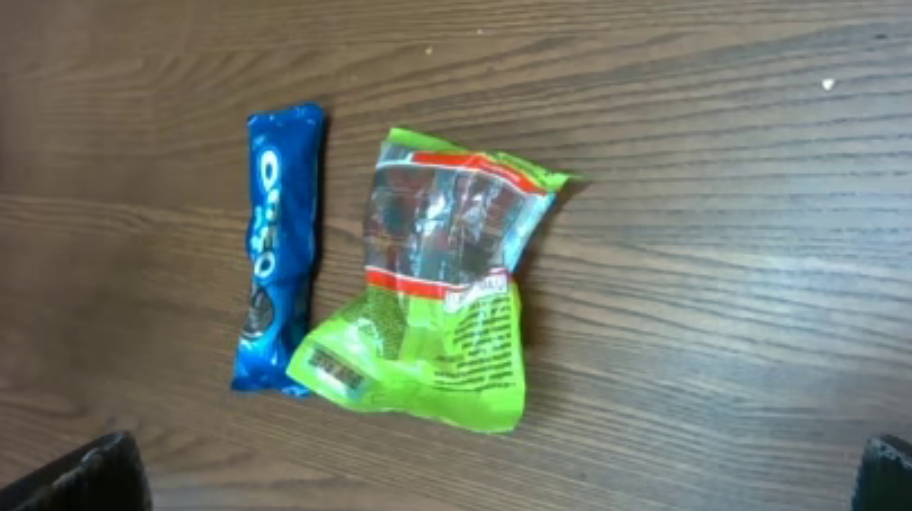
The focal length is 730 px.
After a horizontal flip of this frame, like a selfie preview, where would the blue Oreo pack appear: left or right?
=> Right.
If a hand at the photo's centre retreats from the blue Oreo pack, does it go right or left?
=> Right.
